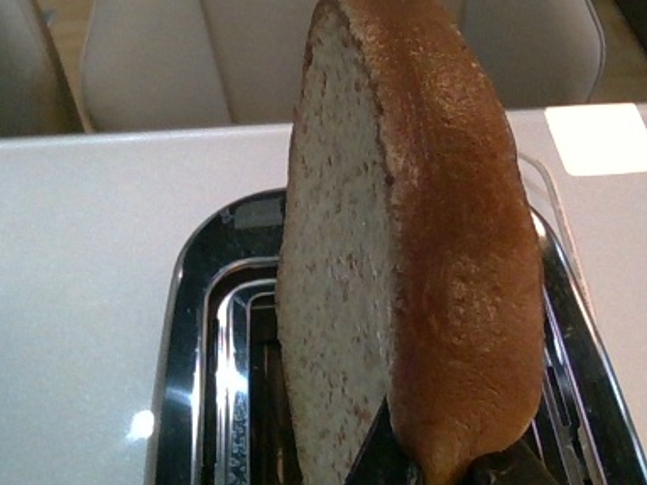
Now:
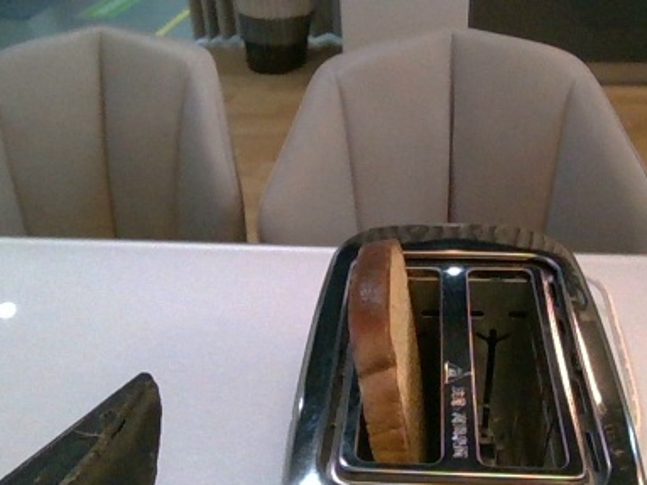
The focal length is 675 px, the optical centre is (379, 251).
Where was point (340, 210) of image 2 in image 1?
[193, 64]
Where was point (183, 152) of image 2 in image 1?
out of view
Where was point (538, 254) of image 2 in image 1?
hidden
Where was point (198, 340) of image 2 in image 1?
[19, 299]
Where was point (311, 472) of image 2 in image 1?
out of view
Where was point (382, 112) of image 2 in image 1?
out of view
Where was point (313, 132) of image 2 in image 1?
out of view
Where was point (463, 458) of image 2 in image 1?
out of view
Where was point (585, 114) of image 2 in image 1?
out of view
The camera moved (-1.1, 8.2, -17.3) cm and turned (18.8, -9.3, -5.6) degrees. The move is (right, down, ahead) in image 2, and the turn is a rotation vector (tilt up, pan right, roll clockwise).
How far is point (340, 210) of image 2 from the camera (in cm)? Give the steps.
Same point in image 1: (193, 64)
Lens distortion: small
With the camera's turn undone = (193, 64) rotated by (-18.8, 9.3, 5.6) degrees = (319, 281)
Parallax in y = 281 - 210 = 71 px
Pixels from centre = 281 - 251 = 30 px
Depth = (focal length * move down - pixels from centre * move ahead) / parallax = (675 * 8.2 - 30 * (-17.3)) / 71 = (5535 - (-519)) / 71 = 6054 / 71 = 85.3 cm
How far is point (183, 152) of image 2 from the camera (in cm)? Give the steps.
Same point in image 1: out of view, so can't triangulate
Estimated depth: about 90.6 cm
